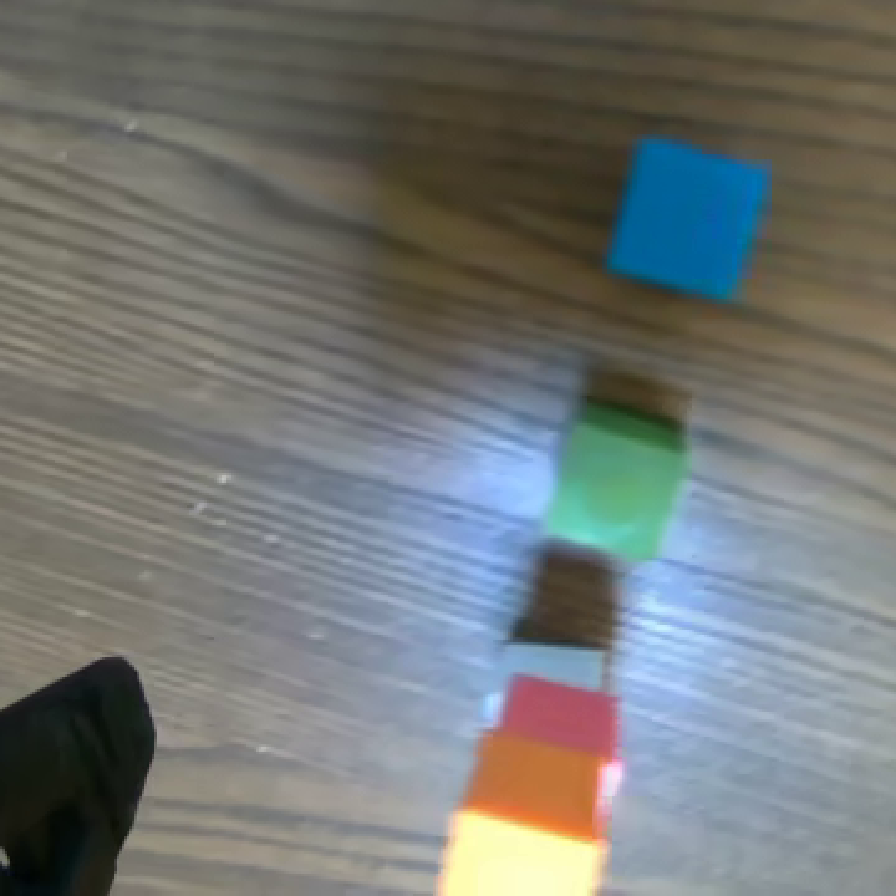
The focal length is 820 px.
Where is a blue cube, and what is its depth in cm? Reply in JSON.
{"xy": [695, 190], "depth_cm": 15.7}
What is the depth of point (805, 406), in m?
0.192
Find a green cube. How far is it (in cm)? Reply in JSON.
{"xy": [623, 459], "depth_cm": 17.3}
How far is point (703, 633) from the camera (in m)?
0.209
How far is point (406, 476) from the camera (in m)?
0.207
